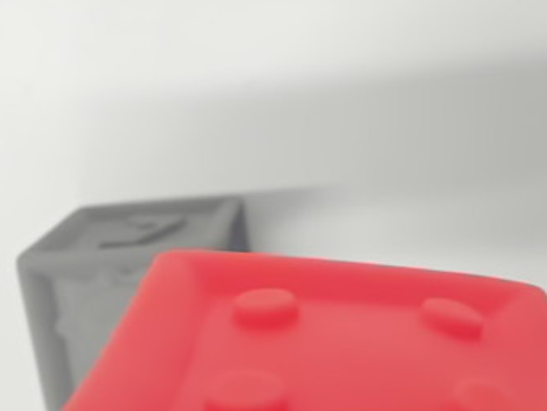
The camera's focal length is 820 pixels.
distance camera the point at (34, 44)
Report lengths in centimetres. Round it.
26 centimetres, roughly.
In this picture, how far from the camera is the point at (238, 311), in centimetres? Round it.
9 centimetres, roughly.
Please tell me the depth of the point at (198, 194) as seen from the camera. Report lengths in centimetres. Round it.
27 centimetres, roughly.
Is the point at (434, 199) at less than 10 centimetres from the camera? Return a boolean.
False
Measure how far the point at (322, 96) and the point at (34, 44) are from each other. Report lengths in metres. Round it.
About 0.09 metres.
